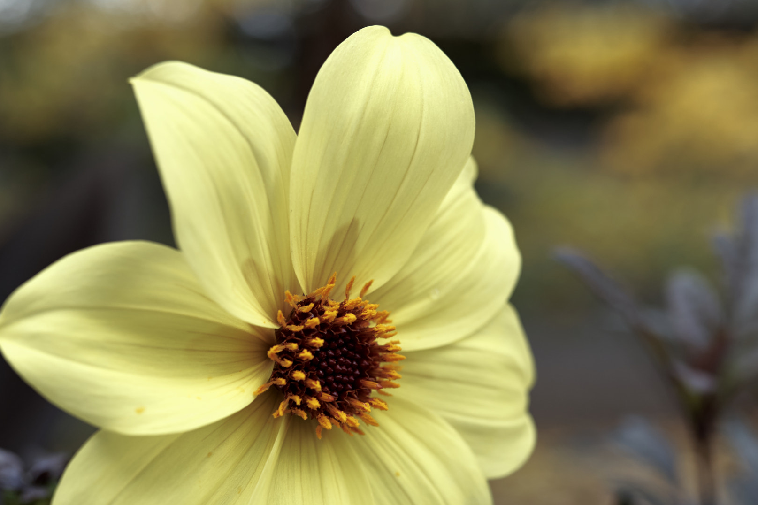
Work out how long the yellow petal at column 130, row 341 is. I need it in cm.
Answer: 3.8 centimetres
What's the yellow petal at column 130, row 341's width in cm?
Answer: 2.6 centimetres
Along the viewing direction, how far away is the flower disc florets at column 333, row 359 in cm?
Answer: 17.4 centimetres
open gripper how much for the flower disc florets at column 333, row 359 in cm?
Answer: 2.2 centimetres
Give me the depth of the yellow petal at column 130, row 341. I need it in cm.
Answer: 15.4 centimetres
What's the depth to the yellow dahlia flower at column 287, row 353 in cm?
Answer: 17.3 centimetres
